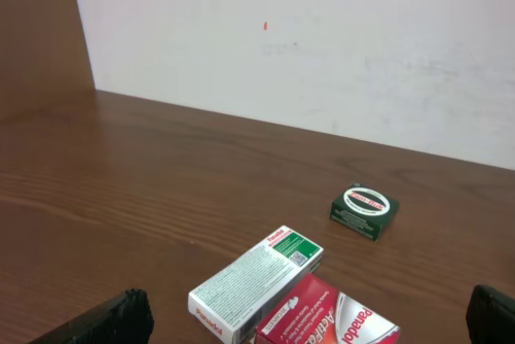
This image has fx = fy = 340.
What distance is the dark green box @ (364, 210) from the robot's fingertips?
Roughly 29.7 centimetres.
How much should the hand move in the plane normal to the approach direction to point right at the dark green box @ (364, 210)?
Right by 7.2 centimetres, down by 12.1 centimetres.
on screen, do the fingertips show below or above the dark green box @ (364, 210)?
Below.
